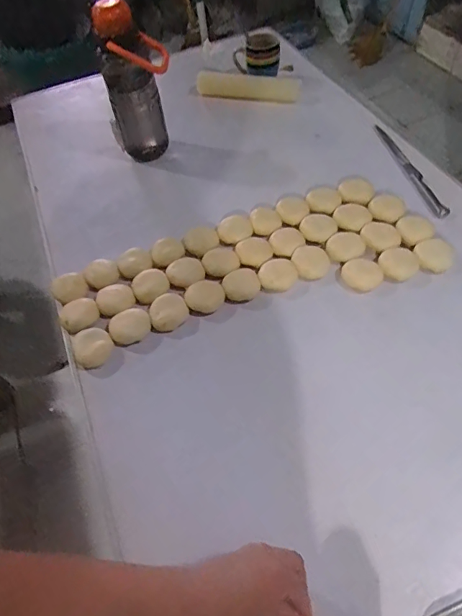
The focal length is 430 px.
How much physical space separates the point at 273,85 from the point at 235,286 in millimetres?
660

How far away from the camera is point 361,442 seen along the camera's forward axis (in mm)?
572

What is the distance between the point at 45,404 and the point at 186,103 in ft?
3.583

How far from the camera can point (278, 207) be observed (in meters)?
0.812

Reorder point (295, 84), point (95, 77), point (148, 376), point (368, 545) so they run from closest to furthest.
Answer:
point (368, 545) < point (148, 376) < point (295, 84) < point (95, 77)

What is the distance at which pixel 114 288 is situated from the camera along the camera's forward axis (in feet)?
2.423

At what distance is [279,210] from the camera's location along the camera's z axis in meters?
0.807

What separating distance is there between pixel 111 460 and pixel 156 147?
0.670 metres

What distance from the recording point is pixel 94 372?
0.665 meters

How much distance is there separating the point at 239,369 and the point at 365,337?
0.657 feet

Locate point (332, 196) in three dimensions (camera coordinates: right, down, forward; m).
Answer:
(0.195, -0.214, 0.822)

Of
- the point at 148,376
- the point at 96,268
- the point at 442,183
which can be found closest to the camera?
the point at 148,376

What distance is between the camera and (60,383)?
1539 mm

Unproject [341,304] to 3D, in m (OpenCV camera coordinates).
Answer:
(0.179, -0.005, 0.693)

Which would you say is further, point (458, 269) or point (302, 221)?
point (302, 221)

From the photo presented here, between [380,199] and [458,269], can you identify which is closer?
[458,269]

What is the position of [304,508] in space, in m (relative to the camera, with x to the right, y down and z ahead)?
(0.093, 0.255, 0.543)

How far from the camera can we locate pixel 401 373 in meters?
0.623

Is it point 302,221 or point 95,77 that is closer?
point 302,221

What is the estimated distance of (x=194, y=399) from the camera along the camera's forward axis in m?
0.654

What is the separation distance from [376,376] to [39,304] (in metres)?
1.511

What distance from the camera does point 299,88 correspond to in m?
1.085

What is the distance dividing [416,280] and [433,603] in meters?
0.449
